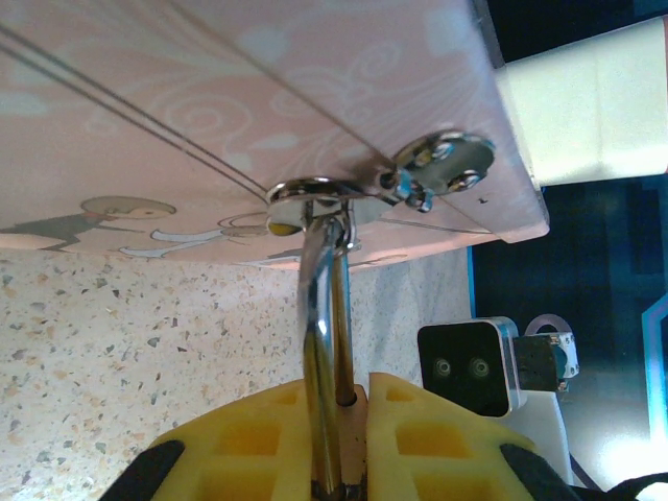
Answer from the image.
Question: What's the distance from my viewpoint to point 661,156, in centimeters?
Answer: 33.6 cm

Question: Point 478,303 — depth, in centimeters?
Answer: 61.8 cm

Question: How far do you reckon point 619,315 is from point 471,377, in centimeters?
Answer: 46.8 cm

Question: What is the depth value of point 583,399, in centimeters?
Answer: 54.7 cm

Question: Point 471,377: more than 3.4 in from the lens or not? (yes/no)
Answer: yes

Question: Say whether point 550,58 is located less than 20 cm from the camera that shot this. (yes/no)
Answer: no

